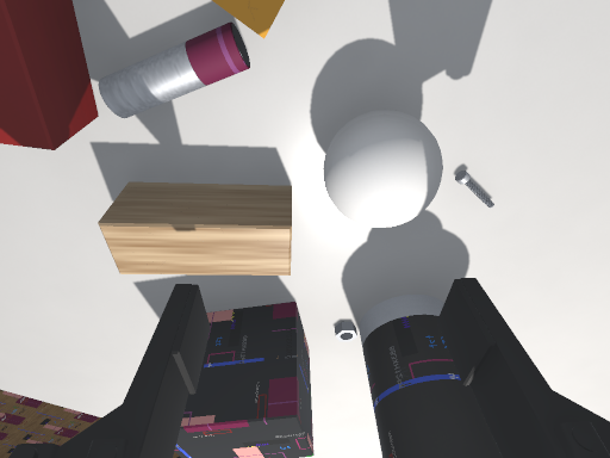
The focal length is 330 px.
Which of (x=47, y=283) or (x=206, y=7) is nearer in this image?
(x=206, y=7)

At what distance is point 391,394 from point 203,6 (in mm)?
184

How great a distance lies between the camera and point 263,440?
0.17 m

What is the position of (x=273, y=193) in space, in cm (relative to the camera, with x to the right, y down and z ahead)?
(-1.4, -1.5, 14.3)

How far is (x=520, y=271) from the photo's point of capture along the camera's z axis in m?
0.19

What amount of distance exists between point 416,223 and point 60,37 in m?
0.16

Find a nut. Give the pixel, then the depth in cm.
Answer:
[346, 328], 21.1 cm

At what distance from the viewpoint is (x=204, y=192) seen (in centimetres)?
14.1

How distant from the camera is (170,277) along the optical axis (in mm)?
185

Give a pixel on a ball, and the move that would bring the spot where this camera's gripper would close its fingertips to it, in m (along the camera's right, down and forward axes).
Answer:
(383,168), offset (0.017, -0.043, -0.006)

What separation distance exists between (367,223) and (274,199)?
0.141 feet

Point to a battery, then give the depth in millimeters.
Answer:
(175, 72), 106 millimeters

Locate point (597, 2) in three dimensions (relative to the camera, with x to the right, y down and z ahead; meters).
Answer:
(0.098, -0.076, 0.110)

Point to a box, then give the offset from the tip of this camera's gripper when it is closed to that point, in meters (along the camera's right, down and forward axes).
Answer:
(251, 388), offset (-0.033, 0.054, 0.055)

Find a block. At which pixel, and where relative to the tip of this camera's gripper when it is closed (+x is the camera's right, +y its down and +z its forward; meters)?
(200, 229), offset (-0.047, -0.024, 0.017)

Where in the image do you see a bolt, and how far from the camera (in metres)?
[473,187], 0.149 metres

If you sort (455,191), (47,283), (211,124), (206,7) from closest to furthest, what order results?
(206,7) → (211,124) → (455,191) → (47,283)

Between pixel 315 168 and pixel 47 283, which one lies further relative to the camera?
pixel 47 283

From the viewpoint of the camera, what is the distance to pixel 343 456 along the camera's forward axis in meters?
0.38

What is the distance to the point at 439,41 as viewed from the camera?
115 mm

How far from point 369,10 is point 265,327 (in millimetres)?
158

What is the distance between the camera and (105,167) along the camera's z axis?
0.464 ft

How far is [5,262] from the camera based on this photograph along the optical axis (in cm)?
17.4
